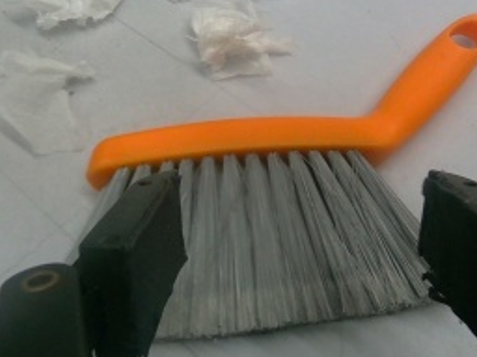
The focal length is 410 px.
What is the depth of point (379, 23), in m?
0.221
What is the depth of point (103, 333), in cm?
6.9
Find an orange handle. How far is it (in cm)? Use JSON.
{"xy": [371, 134], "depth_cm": 16.0}
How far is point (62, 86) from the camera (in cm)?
18.5
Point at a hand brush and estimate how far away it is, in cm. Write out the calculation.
Pixel: (300, 227)
Endpoints: (289, 118), (356, 315)
Apparent size = √((356 - 289)² + (315 - 118)²) = 208 px
Physical size ≈ 7.6 cm
Depth = focal length · physical size / apparent size = 410 · 7.6 / 208 = 15.0 cm
